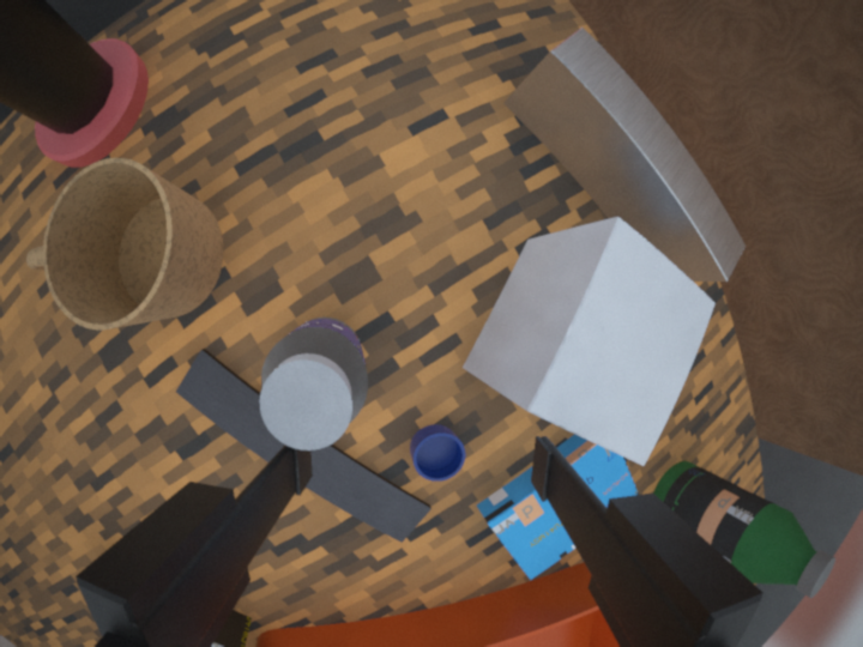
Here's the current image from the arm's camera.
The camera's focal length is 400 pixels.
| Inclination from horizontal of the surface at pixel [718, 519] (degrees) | 90 |
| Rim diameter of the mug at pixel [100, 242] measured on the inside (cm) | 7.0 |
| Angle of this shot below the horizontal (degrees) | 78 |
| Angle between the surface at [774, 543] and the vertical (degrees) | 26 |
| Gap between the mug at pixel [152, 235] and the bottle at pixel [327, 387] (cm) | 5.5 |
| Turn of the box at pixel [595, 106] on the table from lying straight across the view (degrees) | 43 |
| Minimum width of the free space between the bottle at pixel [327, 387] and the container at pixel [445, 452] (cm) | 5.0 |
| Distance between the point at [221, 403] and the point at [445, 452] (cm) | 13.8 |
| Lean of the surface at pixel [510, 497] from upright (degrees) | 0 |
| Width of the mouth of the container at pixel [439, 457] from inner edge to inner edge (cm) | 2.7 |
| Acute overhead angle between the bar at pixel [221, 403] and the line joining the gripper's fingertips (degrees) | 37 |
